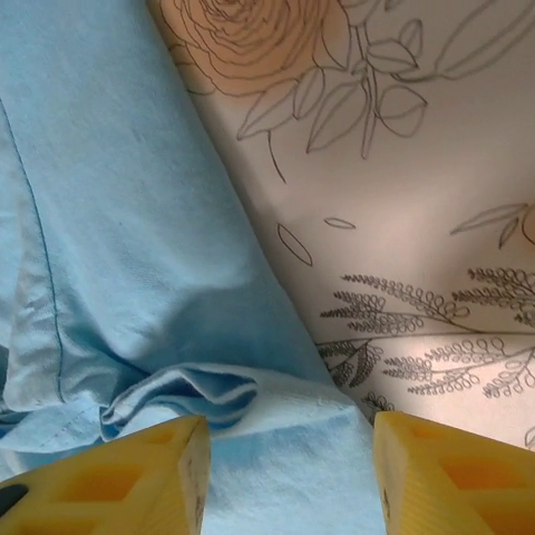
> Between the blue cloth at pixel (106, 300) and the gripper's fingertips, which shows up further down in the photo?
the gripper's fingertips
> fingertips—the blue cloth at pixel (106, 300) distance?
0.078 m
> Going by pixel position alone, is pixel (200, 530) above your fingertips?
no
